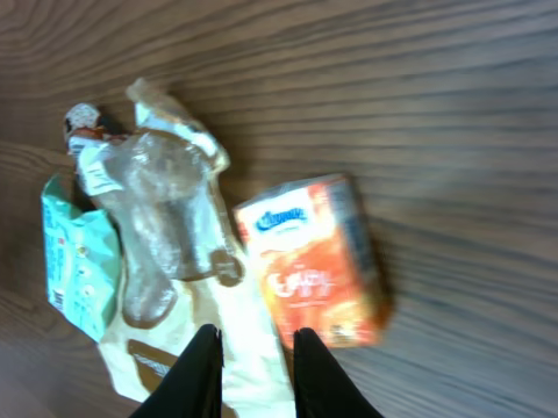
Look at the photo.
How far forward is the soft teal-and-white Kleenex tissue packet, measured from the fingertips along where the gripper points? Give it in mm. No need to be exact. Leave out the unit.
144

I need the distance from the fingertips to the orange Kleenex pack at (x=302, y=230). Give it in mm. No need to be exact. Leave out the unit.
79

